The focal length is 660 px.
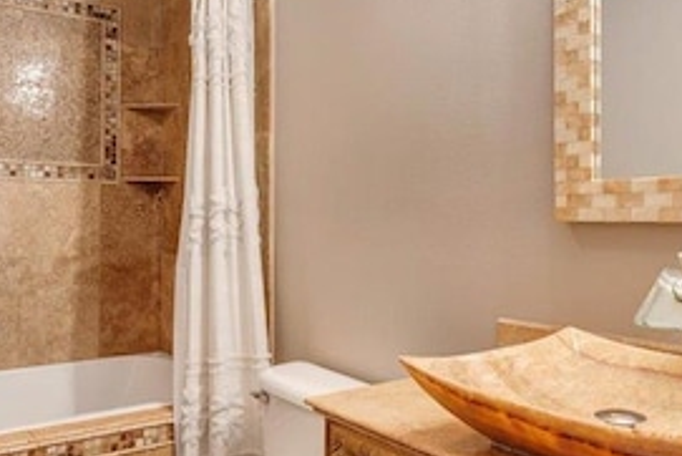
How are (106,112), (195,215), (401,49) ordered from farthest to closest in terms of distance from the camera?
1. (106,112)
2. (195,215)
3. (401,49)

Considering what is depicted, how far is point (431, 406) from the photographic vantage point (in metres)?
1.15

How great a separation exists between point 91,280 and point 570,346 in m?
2.05

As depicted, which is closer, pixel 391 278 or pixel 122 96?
pixel 391 278

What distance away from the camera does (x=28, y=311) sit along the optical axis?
252 cm

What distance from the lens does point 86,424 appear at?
193cm

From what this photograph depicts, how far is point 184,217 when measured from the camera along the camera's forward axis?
212 centimetres

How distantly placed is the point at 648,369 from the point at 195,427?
1425mm

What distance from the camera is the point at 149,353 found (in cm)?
281

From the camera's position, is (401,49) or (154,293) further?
(154,293)

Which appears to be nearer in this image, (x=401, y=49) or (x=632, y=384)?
(x=632, y=384)

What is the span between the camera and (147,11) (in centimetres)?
279

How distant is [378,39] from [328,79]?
0.24 metres

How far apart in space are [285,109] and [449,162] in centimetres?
74

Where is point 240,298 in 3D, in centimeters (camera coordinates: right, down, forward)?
(-33, 23, 213)

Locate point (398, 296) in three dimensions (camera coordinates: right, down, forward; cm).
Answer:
(15, 18, 178)

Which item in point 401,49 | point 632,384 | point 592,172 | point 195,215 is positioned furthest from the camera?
point 195,215

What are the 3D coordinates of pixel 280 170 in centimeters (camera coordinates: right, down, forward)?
(-21, -20, 221)

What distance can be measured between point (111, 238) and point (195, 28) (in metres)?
1.03

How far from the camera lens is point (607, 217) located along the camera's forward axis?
1284 millimetres

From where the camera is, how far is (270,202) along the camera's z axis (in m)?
2.25

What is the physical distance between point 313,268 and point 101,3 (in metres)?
1.50

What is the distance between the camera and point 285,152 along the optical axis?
7.17 feet
